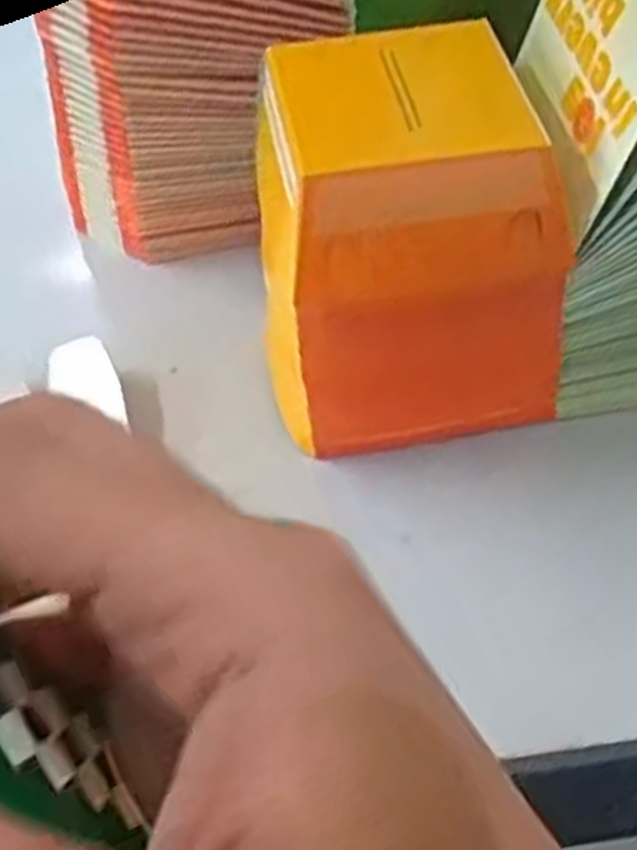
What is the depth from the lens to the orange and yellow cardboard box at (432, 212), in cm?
44.1
